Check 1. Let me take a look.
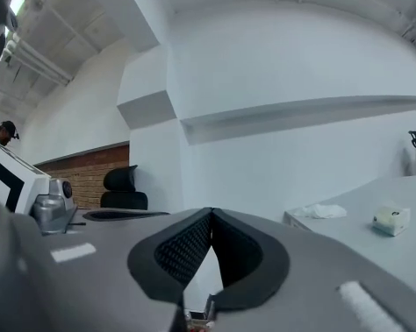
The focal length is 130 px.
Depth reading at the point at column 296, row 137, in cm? 85.7
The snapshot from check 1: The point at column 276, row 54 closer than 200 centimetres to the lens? yes
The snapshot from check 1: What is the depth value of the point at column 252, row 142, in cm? 92.3
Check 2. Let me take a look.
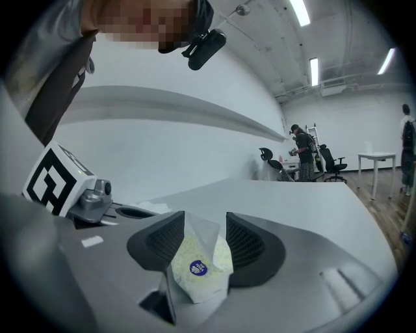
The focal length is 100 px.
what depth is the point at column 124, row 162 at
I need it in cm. 52.5
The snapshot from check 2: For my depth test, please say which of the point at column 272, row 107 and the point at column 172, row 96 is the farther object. point at column 272, row 107
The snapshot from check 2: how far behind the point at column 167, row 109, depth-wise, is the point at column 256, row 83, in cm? 104.0
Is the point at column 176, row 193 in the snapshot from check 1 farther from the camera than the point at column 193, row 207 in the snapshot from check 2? yes
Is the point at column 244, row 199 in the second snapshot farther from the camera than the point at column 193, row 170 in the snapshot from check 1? no
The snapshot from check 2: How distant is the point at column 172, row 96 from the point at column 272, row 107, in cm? 278.4
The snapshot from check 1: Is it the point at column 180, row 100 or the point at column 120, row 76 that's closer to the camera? point at column 180, row 100
